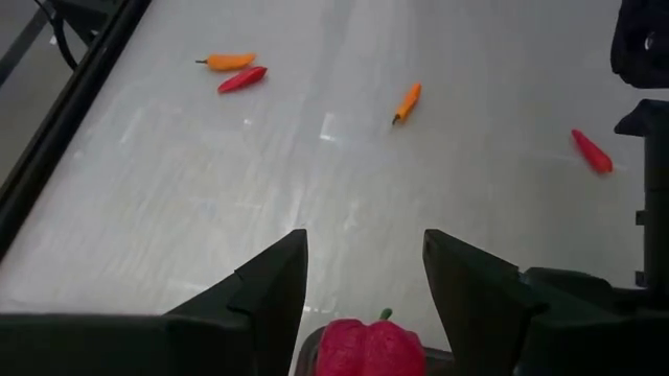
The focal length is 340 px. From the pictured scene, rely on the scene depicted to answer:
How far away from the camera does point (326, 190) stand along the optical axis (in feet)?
1.139

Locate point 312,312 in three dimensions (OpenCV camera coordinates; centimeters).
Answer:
(-2.2, 10.9, 30.3)

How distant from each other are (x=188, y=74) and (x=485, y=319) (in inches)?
16.19

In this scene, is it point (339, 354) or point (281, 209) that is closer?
point (339, 354)

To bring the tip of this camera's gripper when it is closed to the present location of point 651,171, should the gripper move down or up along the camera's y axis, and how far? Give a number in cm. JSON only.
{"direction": "up", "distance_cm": 3.2}

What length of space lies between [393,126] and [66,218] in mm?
343

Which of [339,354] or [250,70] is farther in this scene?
[250,70]

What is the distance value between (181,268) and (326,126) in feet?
0.672

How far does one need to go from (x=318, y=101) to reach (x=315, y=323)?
0.773 feet

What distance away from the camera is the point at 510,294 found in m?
0.066

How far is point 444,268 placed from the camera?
0.094 metres

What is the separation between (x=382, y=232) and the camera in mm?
334

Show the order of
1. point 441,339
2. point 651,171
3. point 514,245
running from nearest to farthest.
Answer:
point 651,171 → point 441,339 → point 514,245

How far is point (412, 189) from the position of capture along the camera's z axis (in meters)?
0.353

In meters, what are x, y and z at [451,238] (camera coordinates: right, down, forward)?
(0.033, 0.014, 0.097)

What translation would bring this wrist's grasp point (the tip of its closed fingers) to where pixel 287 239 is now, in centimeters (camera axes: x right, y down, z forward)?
(-2.4, -0.5, -1.2)

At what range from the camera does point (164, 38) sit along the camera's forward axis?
1.342 feet

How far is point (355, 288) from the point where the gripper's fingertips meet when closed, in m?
0.215

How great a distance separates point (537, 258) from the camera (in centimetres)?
33.3

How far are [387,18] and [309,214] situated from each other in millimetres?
286

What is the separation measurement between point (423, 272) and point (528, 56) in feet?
1.037

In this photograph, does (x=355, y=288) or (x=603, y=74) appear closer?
(x=355, y=288)

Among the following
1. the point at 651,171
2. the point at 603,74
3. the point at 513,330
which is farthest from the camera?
the point at 603,74

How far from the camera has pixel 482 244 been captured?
33.5cm

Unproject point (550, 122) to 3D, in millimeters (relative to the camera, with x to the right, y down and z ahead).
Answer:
(250, -81, 394)

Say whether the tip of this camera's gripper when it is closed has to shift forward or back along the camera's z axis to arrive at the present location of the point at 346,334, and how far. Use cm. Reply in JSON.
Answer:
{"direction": "forward", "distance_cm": 8.7}

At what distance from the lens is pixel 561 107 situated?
40.3 centimetres
